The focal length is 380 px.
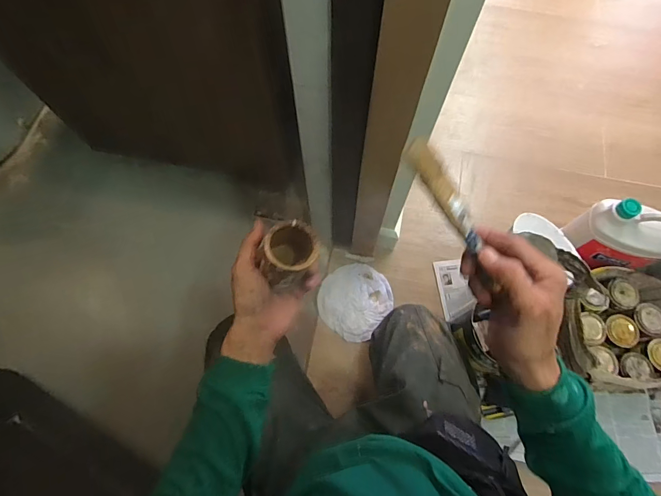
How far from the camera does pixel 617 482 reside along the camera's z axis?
319 mm

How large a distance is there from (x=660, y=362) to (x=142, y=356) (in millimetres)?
1214

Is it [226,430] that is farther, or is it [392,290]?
[392,290]

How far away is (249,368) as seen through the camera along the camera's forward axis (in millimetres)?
416

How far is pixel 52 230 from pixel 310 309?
721mm

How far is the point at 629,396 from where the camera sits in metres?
0.86

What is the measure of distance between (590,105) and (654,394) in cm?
84.5

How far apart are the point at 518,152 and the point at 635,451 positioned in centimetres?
82.1

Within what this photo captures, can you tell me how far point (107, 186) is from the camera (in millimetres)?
1076

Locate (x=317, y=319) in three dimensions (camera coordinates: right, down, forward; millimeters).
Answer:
(-30, 177, 944)

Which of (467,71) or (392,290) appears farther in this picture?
(467,71)

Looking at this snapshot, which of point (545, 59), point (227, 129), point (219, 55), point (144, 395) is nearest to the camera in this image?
point (219, 55)

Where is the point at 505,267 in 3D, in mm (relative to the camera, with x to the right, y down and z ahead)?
(142, 16, 299)

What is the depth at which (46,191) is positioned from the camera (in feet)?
3.54

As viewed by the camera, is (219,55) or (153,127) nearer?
(219,55)

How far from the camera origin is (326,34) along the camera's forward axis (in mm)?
408

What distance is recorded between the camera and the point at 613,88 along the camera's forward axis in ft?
3.79

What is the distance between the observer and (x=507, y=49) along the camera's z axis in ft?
4.02

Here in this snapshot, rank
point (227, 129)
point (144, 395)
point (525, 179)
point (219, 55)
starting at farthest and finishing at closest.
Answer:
point (525, 179), point (144, 395), point (227, 129), point (219, 55)

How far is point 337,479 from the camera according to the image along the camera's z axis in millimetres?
467

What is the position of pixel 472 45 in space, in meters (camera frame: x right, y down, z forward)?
(0.473, -0.669, 1.232)

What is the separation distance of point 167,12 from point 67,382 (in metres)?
0.84

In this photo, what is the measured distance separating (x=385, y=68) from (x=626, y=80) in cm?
121.3
